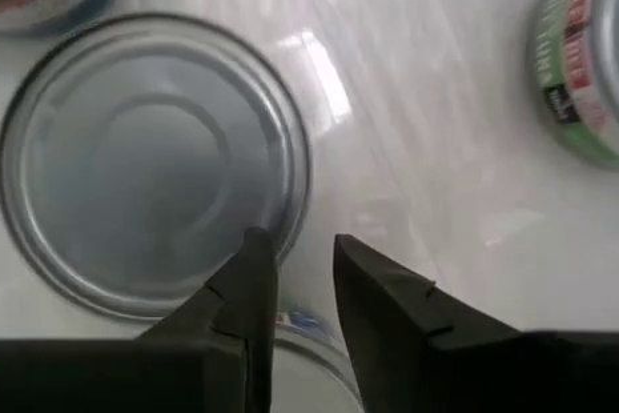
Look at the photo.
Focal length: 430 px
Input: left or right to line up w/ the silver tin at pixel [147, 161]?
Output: Looks like left.
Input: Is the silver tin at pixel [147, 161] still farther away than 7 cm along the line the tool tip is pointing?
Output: No
